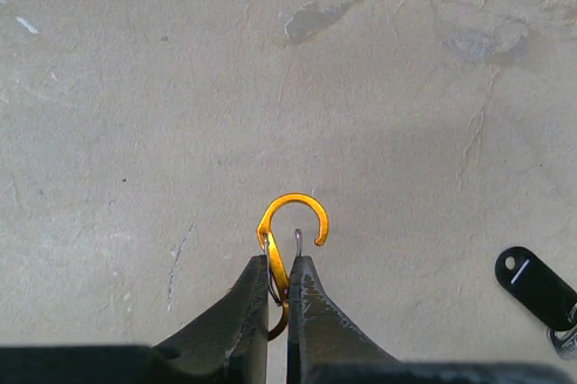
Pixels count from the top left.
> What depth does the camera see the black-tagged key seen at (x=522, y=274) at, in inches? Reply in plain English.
Looking through the camera, the black-tagged key seen at (x=522, y=274) is about 8.4 in away.
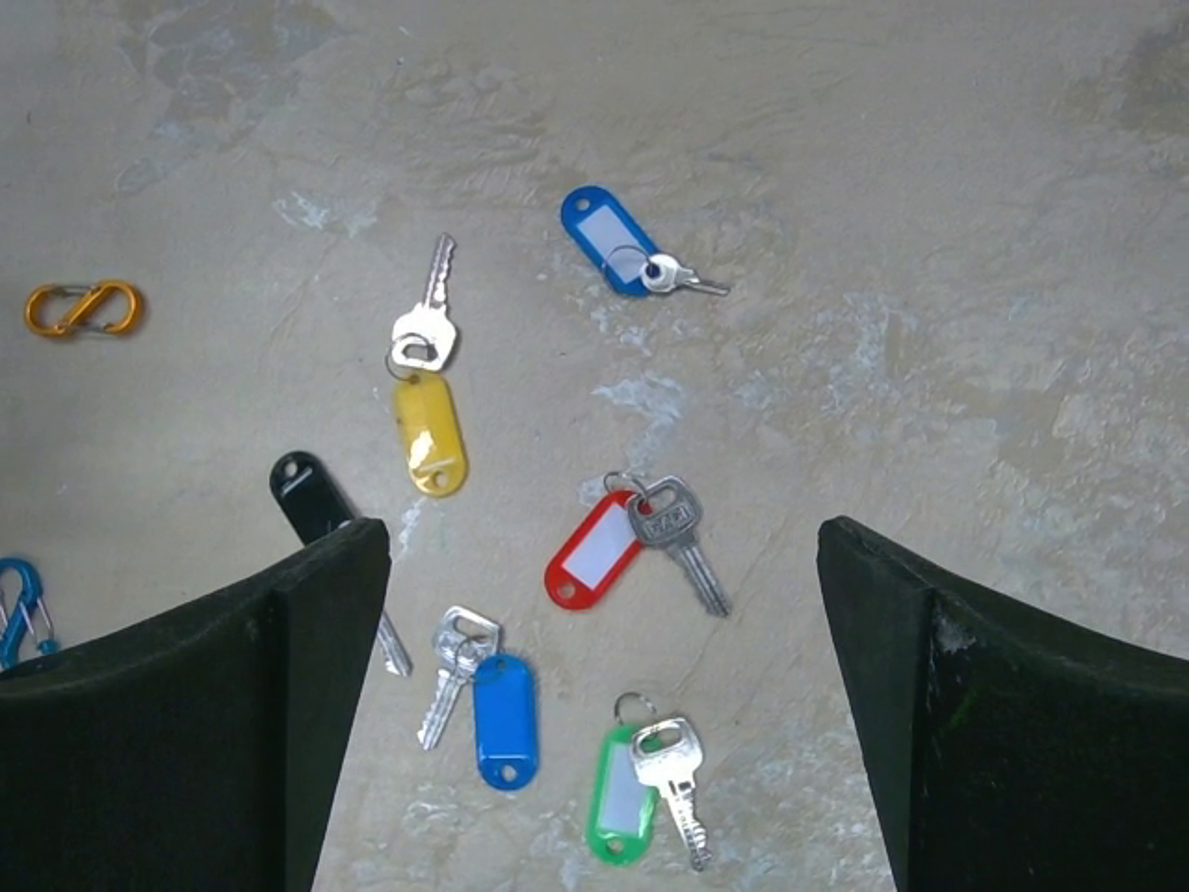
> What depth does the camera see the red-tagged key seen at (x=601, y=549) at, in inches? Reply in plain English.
Looking through the camera, the red-tagged key seen at (x=601, y=549) is about 10.3 in away.
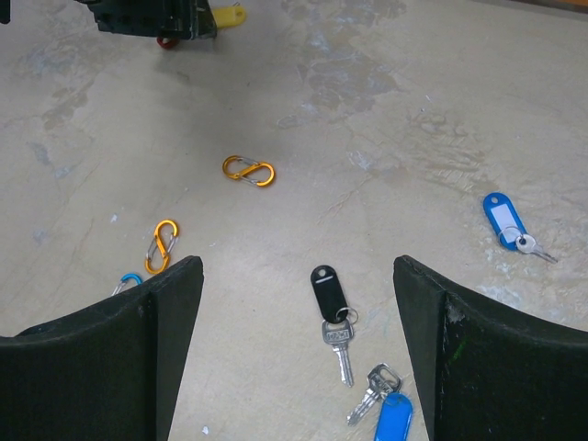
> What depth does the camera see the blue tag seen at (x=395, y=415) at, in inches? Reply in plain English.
Looking through the camera, the blue tag seen at (x=395, y=415) is about 10.4 in away.
